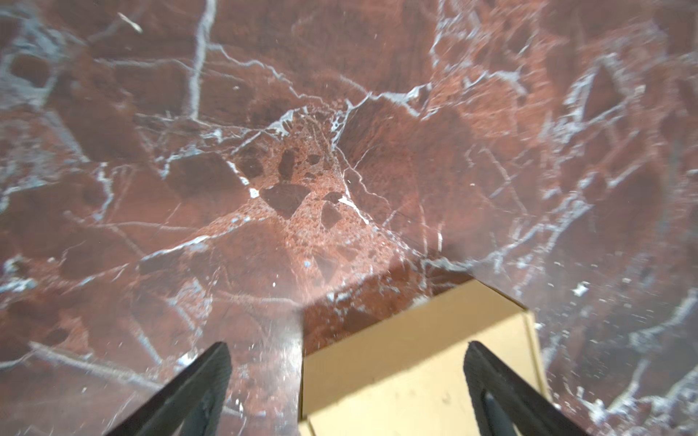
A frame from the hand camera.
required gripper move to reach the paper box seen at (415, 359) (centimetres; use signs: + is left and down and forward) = -4.2, 5.2, 3.5
